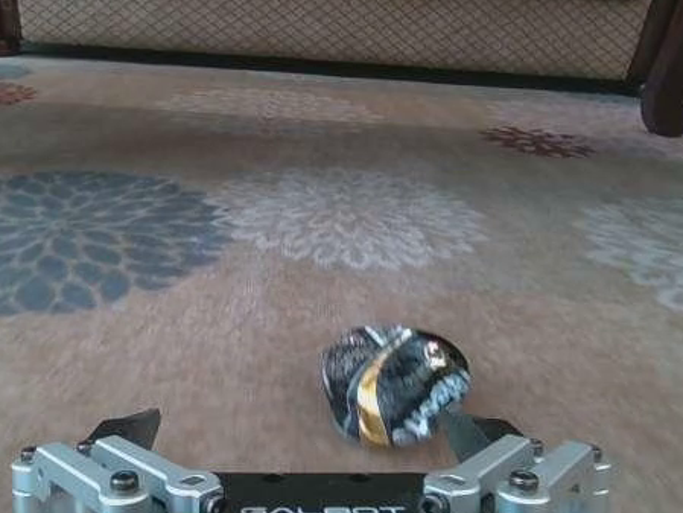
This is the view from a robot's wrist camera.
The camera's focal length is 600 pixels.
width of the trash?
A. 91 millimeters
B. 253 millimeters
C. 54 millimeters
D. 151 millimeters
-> A.
